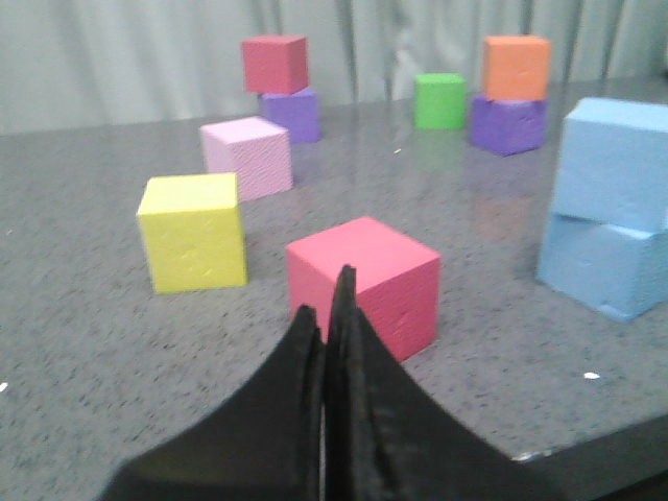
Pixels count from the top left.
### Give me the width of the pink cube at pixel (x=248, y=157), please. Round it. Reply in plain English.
In reality, the pink cube at pixel (x=248, y=157) is 9cm wide.

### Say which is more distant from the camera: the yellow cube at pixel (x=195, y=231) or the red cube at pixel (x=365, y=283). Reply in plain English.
Between the yellow cube at pixel (x=195, y=231) and the red cube at pixel (x=365, y=283), the one lying at greater depth is the yellow cube.

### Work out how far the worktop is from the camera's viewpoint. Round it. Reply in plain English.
The z-distance from the camera to the worktop is 30cm.

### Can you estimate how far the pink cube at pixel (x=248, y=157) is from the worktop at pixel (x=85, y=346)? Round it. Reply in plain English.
The actual distance between the worktop and the pink cube at pixel (x=248, y=157) is close to 22cm.

